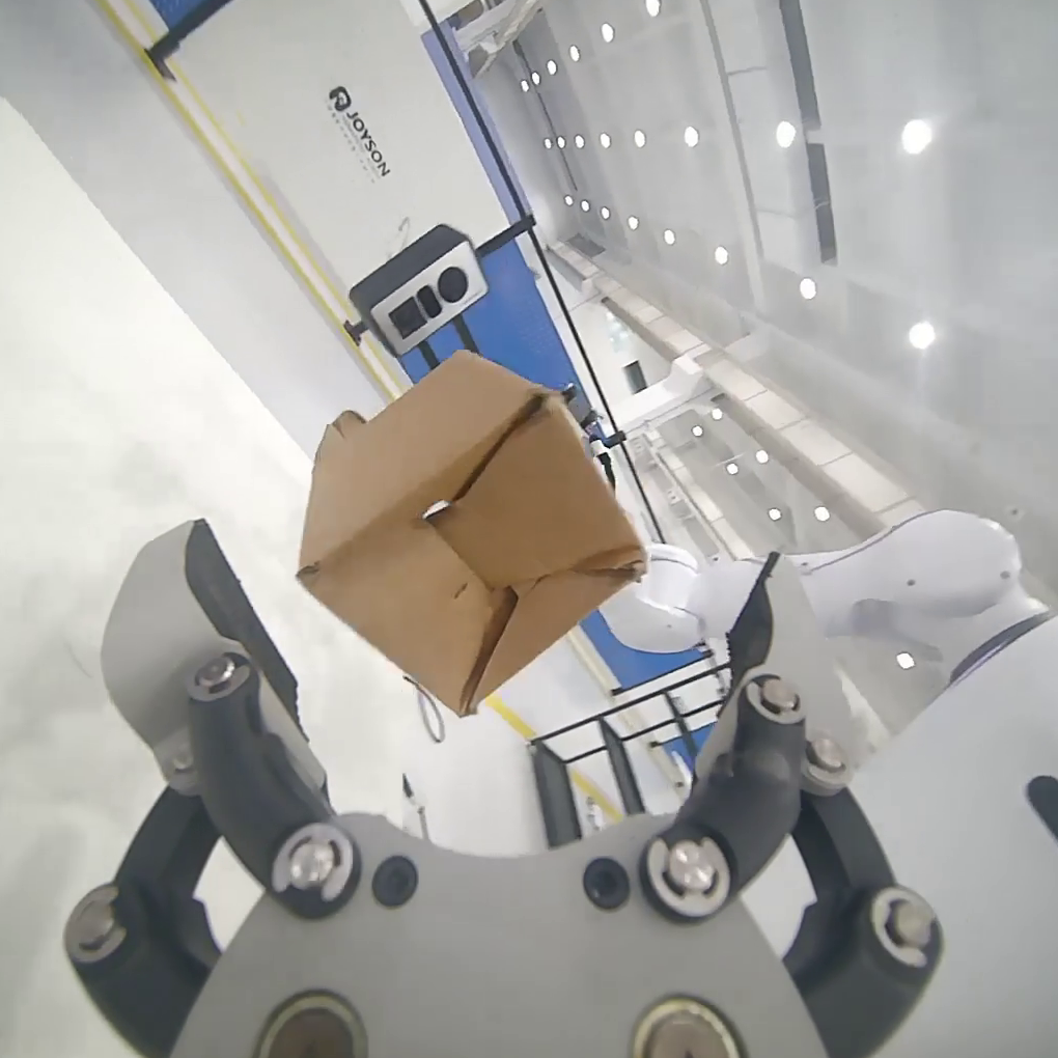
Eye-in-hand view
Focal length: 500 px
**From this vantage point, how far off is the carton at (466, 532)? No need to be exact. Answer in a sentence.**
The range from the camera to the carton at (466, 532) is 0.15 m.

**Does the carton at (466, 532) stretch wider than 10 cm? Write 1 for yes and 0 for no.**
0

